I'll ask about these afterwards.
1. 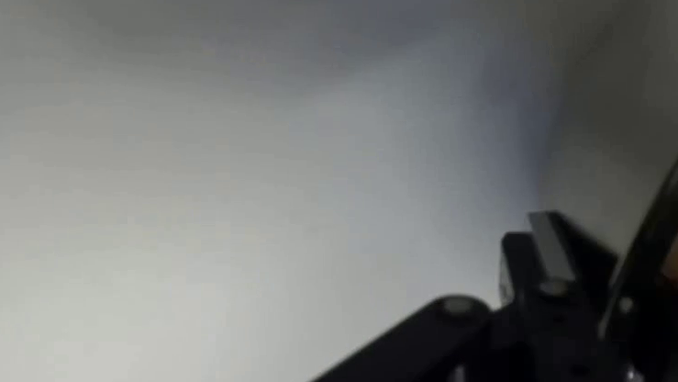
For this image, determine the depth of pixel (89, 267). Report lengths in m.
0.229 metres.
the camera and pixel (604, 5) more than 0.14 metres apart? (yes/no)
Yes.
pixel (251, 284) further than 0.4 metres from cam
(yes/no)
No.
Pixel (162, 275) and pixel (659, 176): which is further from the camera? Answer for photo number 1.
Pixel (162, 275).
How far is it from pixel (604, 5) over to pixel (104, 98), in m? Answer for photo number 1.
0.186 metres.
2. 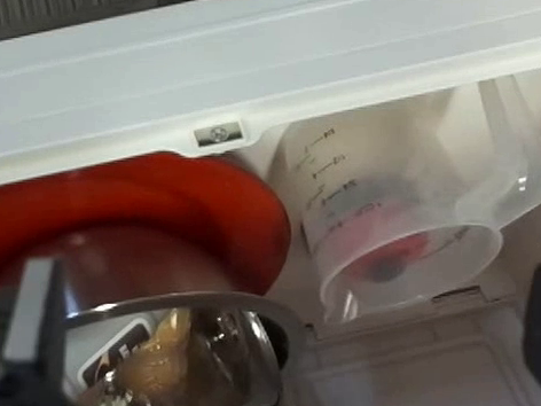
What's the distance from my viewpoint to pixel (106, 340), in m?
0.380 metres.
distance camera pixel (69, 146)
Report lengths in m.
0.325 metres.
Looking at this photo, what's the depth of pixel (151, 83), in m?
0.344 metres.
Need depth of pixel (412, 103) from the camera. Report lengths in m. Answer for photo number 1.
0.246 metres.
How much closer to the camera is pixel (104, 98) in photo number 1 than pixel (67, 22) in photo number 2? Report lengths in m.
0.162 metres.
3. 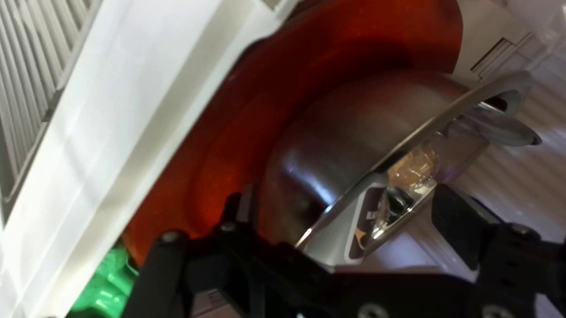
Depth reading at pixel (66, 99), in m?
0.141 metres.
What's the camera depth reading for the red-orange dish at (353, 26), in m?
0.164 metres.
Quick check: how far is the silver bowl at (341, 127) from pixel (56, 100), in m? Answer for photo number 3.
0.134 metres.
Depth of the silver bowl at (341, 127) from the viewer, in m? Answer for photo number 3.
0.162 metres.
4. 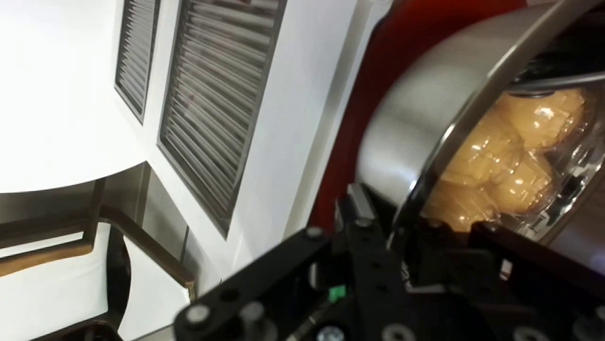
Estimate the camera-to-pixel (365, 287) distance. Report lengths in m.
0.089 metres.
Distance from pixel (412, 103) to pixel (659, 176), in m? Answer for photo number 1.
0.137 metres.
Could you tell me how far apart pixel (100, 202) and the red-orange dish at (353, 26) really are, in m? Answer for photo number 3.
0.141 metres.
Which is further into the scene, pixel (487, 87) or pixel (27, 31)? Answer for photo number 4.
Pixel (27, 31).
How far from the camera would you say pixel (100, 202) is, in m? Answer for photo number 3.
0.122 metres.
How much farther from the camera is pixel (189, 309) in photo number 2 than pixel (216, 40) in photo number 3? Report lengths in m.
0.302 metres.
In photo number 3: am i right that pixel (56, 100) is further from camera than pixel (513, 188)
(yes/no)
No.
